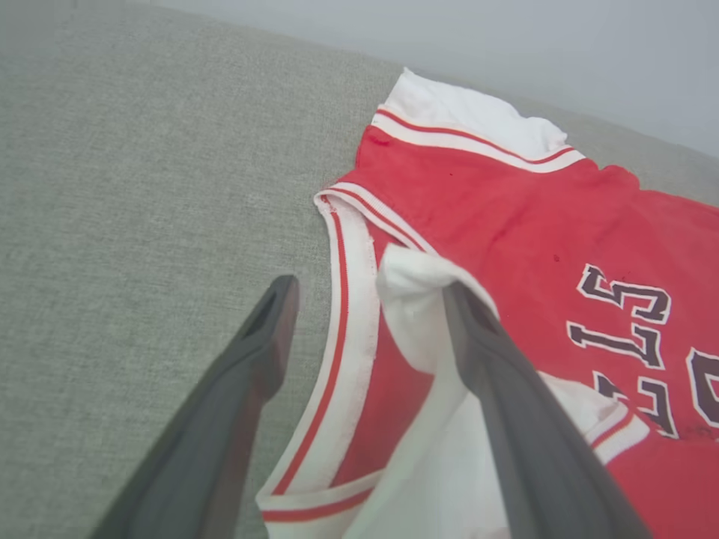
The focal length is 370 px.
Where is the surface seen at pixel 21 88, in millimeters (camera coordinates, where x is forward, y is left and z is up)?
(222, 203, 109)

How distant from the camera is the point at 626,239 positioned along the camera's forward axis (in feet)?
0.770

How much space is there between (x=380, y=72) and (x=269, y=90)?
102mm

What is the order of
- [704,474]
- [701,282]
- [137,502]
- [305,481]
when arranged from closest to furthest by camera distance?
1. [137,502]
2. [305,481]
3. [704,474]
4. [701,282]

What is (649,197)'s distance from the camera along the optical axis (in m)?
0.272

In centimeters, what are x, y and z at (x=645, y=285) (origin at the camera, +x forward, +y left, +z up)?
(22.0, -18.3, -1.0)

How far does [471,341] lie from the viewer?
7.8 cm

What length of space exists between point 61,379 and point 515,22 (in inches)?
21.68

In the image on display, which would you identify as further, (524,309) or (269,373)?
(524,309)

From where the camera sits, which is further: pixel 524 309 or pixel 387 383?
pixel 524 309

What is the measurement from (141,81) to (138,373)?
0.636 ft

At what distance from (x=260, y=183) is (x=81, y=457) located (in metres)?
0.145

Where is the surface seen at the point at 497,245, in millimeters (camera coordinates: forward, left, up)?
(206, -79, 14)

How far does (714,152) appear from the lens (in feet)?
1.856

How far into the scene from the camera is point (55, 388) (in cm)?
14.5

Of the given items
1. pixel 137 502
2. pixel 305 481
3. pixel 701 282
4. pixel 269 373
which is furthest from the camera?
pixel 701 282

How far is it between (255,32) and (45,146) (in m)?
0.186

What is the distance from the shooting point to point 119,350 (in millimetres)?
156

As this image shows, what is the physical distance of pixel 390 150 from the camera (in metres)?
0.236

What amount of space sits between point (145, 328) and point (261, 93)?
178 millimetres

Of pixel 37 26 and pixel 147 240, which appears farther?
pixel 37 26

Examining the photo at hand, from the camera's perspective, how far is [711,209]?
282 mm

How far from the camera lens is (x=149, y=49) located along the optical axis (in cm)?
26.4
